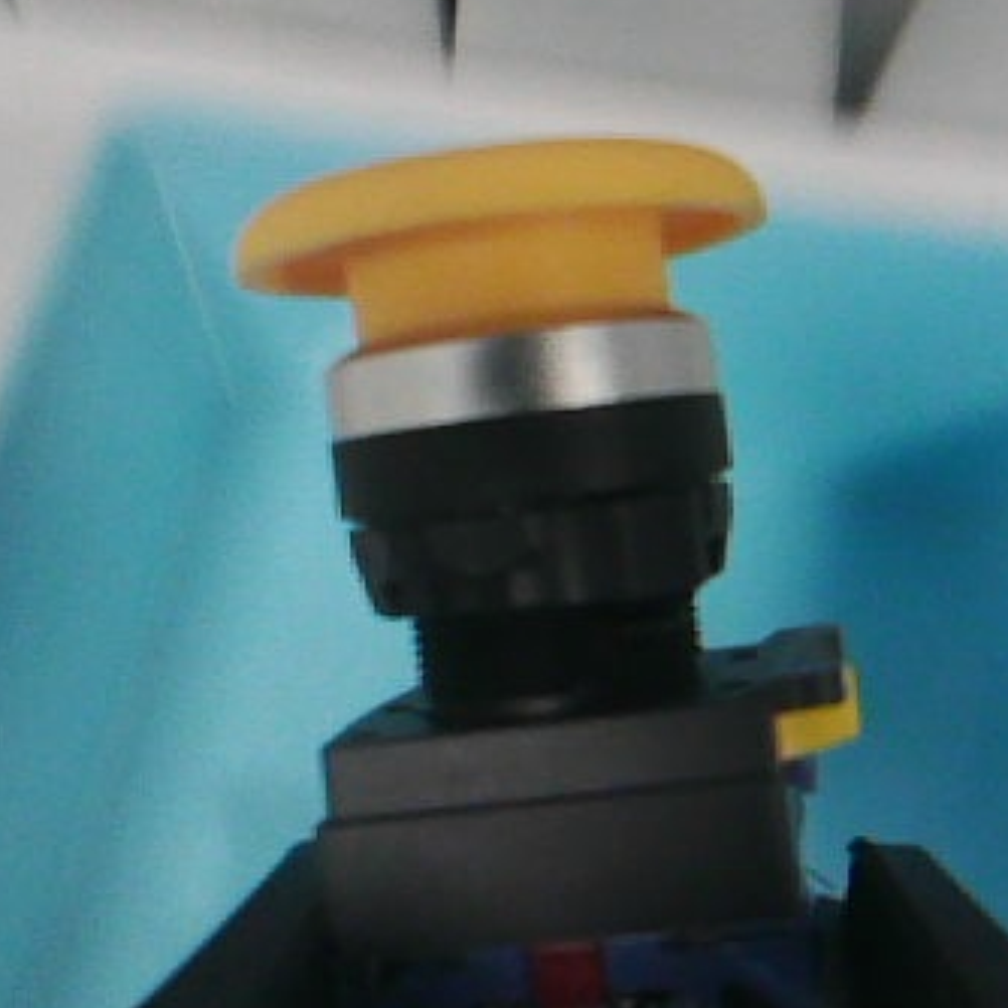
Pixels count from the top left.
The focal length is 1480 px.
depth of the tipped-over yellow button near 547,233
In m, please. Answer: The tipped-over yellow button near 547,233 sits about 0.107 meters away.
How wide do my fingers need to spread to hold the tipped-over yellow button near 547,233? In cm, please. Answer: It's about 1.2 centimeters across.
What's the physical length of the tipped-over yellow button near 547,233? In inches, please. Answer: 1.6 inches.
